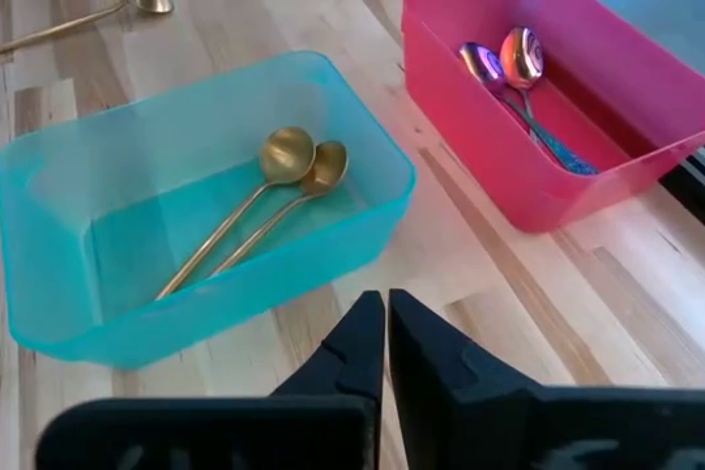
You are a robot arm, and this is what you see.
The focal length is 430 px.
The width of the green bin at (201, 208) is nineteen centimetres.
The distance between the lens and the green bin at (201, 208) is twenty-eight centimetres.
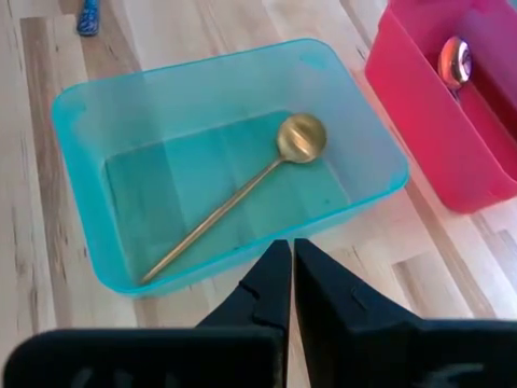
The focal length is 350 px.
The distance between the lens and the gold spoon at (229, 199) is twenty-six centimetres.
